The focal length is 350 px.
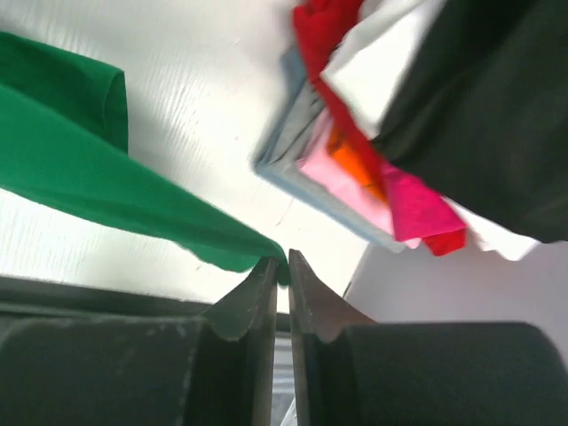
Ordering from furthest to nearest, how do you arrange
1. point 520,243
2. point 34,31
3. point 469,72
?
point 520,243 > point 34,31 > point 469,72

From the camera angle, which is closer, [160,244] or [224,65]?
[224,65]

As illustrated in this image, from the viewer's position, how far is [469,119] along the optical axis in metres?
0.20

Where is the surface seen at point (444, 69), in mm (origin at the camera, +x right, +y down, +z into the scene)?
(97, -90, 209)

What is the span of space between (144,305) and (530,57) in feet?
1.20

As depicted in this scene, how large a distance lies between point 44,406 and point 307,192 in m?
0.32

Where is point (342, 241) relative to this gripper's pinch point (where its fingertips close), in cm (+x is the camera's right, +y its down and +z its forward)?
(7.3, 1.3, 28.8)

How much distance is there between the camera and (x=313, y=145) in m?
0.32

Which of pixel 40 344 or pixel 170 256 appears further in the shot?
pixel 170 256

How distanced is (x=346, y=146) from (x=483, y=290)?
21.7 cm

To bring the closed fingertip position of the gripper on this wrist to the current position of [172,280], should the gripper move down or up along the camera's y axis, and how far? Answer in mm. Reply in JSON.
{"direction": "down", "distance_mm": 48}

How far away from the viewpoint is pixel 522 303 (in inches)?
12.95

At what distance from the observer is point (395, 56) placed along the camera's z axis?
0.707 ft

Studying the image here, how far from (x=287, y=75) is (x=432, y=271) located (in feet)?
0.90

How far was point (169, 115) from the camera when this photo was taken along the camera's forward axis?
0.985 ft

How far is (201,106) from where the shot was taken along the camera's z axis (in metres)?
0.31

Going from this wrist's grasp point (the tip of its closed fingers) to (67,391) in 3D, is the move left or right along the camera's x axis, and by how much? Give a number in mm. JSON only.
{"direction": "left", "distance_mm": 18}

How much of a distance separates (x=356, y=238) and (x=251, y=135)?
196mm

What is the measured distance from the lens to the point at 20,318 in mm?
307

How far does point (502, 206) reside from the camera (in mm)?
228

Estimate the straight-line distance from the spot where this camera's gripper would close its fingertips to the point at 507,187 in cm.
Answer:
15.8

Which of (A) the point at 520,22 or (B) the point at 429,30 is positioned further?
(B) the point at 429,30

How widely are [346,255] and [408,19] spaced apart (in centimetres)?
29.2

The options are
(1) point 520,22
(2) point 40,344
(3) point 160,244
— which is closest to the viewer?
(2) point 40,344

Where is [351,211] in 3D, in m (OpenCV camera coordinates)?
(0.069, -0.006, 0.360)

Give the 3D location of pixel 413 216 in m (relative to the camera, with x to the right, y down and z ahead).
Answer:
(0.107, -0.001, 0.288)

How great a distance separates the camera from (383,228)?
0.37 metres
